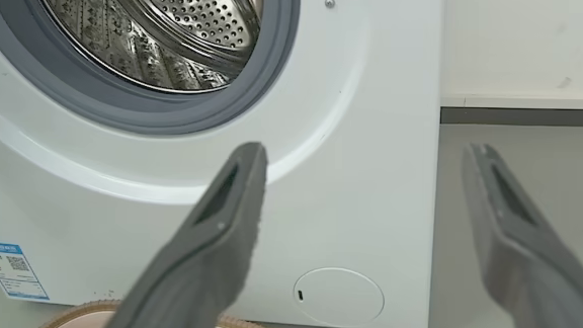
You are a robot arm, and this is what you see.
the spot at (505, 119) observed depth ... 106.1 cm
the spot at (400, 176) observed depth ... 50.6 cm
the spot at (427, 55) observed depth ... 42.4 cm
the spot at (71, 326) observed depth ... 59.1 cm
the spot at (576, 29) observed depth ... 92.1 cm
